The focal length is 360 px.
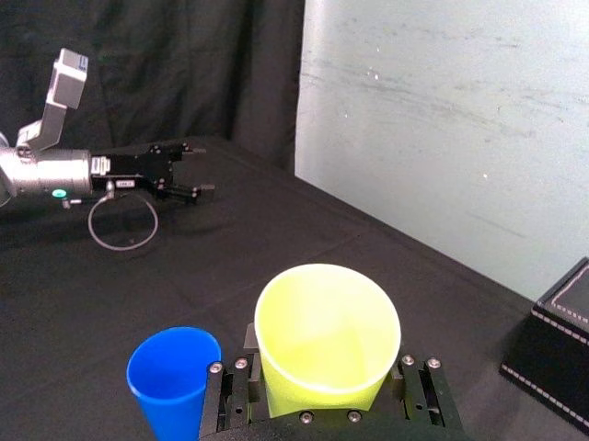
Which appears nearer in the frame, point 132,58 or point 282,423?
point 282,423

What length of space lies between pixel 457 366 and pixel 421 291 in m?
0.113

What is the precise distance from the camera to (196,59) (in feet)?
2.773

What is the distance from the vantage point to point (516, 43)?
610 millimetres

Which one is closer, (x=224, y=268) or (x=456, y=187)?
(x=224, y=268)

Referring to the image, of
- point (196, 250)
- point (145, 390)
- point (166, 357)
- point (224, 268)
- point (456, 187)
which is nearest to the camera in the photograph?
point (145, 390)

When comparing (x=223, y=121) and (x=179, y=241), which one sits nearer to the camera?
(x=179, y=241)

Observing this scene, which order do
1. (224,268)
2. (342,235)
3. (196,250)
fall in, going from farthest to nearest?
(342,235)
(196,250)
(224,268)

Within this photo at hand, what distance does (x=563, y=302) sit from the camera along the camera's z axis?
1.024 feet

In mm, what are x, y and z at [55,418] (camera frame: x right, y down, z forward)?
(-197, 157, 292)

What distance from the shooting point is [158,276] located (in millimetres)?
456

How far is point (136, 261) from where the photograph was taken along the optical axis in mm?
479

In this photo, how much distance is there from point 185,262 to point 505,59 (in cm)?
63.4

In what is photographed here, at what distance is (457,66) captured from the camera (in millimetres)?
696

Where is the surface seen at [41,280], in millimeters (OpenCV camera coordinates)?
(-309, 66, 433)

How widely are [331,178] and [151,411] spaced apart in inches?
35.29

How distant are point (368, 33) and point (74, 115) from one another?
0.675 meters

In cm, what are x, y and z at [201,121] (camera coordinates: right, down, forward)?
(-24.9, -26.9, 92.9)

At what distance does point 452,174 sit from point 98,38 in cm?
77.5

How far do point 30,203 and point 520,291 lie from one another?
910 millimetres

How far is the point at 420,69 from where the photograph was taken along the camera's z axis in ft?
2.492

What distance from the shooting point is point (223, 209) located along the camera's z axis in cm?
61.9

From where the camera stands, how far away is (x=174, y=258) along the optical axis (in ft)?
1.602
